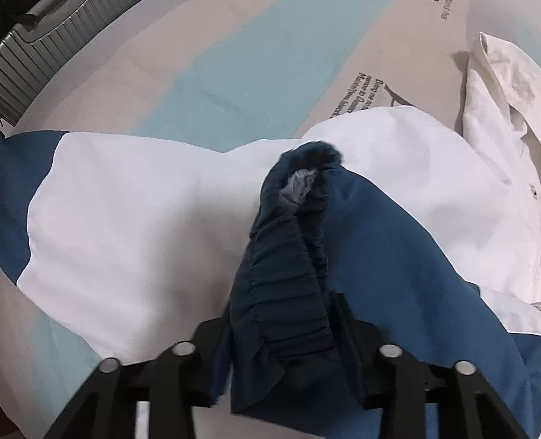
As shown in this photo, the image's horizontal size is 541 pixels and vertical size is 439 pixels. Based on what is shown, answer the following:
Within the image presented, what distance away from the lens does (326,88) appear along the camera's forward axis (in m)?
0.217

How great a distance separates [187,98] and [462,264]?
26.6cm

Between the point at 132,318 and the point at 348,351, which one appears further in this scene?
the point at 132,318

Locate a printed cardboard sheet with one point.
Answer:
(429, 13)

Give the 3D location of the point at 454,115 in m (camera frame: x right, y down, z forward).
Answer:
(0.196, -0.119, 0.209)

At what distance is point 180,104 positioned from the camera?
21.6cm

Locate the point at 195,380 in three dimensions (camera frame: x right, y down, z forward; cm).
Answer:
(-2.3, 4.8, 6.3)

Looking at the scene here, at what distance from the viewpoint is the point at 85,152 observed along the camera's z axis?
16.1 cm

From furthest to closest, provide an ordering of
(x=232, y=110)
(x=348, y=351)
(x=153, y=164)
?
(x=232, y=110), (x=153, y=164), (x=348, y=351)

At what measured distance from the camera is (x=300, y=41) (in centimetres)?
24.0

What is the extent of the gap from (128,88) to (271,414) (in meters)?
0.315

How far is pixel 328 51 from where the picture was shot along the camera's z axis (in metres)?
0.234

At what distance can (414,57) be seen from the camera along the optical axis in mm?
235

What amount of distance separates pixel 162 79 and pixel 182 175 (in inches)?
6.33

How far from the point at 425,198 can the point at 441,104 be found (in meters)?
0.169

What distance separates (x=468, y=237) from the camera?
0.133m

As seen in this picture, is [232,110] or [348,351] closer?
[348,351]

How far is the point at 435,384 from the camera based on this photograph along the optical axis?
0.183 feet
